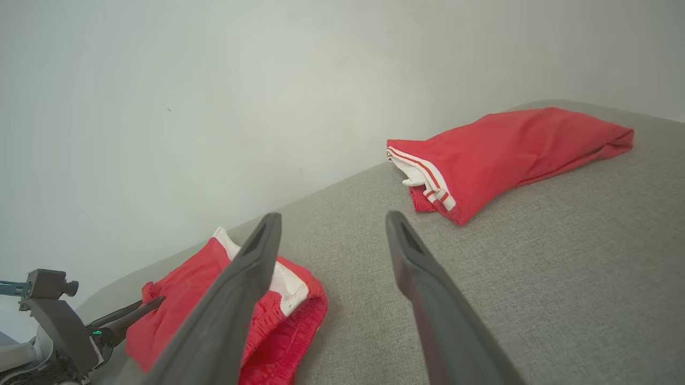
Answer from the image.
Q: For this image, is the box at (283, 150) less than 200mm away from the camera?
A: I don't see the box anywhere in the frame.
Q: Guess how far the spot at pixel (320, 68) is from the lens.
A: Its depth is about 528mm.
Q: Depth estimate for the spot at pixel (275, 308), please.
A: Approximately 183mm.
